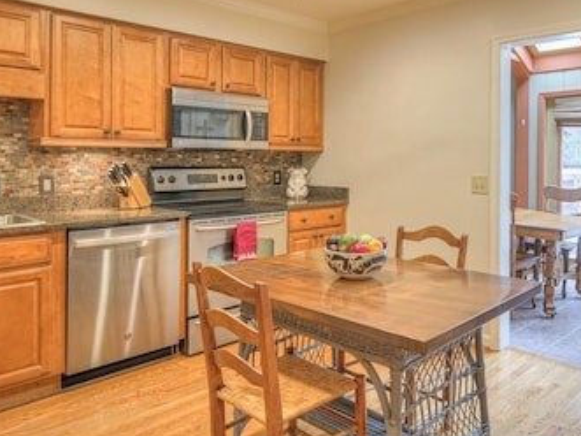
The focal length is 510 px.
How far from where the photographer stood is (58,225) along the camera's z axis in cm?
300

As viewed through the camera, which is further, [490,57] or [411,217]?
[411,217]

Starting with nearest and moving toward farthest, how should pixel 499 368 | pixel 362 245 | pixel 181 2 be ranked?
pixel 362 245
pixel 499 368
pixel 181 2

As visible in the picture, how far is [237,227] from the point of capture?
3646mm

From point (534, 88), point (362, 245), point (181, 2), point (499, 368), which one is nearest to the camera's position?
point (362, 245)

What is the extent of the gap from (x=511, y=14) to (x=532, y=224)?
5.85 feet

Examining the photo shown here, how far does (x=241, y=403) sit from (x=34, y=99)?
7.64ft

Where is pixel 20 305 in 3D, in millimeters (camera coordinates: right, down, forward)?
(-1325, 415, 2981)

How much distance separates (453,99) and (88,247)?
2433 millimetres

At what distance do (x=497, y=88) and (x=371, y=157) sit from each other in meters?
1.25

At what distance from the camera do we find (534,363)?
10.2ft

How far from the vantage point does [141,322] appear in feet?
11.1

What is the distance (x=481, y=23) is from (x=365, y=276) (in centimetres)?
212

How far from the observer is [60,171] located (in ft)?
11.9

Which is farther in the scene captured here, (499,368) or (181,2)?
(181,2)

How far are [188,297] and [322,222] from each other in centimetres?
119

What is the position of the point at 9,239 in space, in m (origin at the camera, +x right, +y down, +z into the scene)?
(-1.35, 0.09, 2.89)

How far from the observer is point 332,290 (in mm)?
1963

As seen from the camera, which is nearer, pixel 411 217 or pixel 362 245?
pixel 362 245

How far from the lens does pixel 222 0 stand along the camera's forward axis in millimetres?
3795

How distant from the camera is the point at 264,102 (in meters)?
4.13

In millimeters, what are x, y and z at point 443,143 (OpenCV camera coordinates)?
(1097, -532, 3523)

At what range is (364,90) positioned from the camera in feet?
13.5
